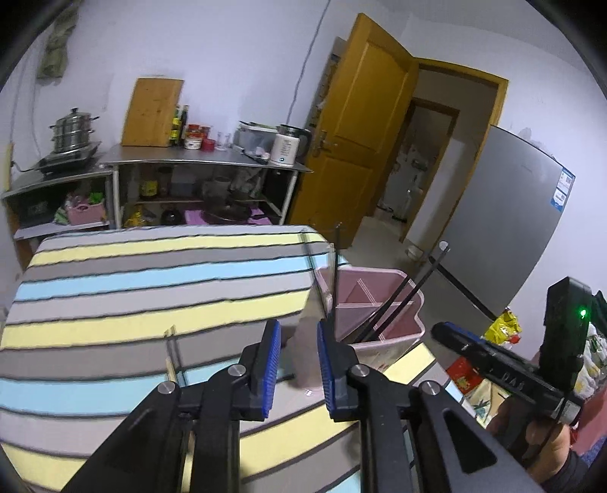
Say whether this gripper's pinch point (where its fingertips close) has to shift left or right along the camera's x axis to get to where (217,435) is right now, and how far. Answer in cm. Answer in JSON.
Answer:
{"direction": "left", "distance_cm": 2.3}

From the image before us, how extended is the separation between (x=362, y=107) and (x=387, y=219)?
247.5 centimetres

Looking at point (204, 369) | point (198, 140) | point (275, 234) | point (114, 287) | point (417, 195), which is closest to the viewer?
point (204, 369)

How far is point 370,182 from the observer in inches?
73.98

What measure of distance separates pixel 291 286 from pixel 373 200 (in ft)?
10.41

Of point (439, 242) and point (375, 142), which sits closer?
point (439, 242)

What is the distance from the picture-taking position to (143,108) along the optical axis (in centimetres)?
88.9

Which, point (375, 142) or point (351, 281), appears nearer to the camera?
point (351, 281)

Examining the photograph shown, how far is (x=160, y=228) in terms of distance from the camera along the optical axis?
468 millimetres

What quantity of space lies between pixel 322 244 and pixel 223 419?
0.59 meters

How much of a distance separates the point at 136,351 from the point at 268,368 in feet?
0.88

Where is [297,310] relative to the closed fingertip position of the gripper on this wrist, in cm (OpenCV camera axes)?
(-0.4, 4.4, 26.7)

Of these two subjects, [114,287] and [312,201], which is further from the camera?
[312,201]

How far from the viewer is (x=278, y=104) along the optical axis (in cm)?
137.5

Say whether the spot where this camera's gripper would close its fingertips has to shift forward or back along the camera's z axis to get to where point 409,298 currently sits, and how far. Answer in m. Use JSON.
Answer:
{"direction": "forward", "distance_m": 0.115}

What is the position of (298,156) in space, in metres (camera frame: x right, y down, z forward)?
(-0.011, -0.629, 1.254)

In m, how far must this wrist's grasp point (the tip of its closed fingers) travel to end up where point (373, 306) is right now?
0.17

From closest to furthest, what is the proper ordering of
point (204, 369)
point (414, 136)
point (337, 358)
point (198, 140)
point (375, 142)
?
point (337, 358) → point (204, 369) → point (198, 140) → point (375, 142) → point (414, 136)

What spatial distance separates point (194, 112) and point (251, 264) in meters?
1.29

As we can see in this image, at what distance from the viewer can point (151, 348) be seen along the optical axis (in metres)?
0.25

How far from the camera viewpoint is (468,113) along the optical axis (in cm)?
179.5

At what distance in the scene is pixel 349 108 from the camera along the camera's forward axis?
1282 millimetres

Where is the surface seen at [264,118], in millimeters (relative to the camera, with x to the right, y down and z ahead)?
(-256, -1033, 1391)

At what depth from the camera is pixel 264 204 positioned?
5.409 feet

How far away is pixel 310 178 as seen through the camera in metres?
1.49

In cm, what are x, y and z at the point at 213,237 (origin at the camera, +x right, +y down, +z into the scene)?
(-19.7, -6.1, 50.2)

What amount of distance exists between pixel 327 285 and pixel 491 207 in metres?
1.00
